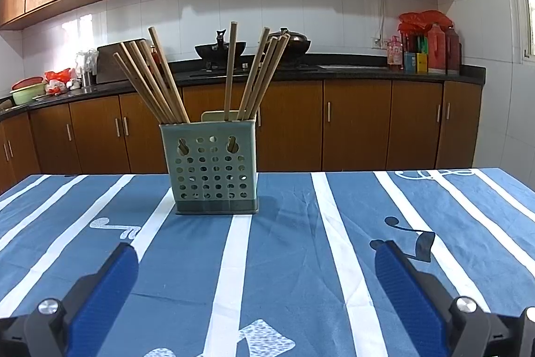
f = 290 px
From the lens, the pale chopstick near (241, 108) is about 14 inches away.
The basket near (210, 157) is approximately 5 inches in width.
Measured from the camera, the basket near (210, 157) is 15 inches away.
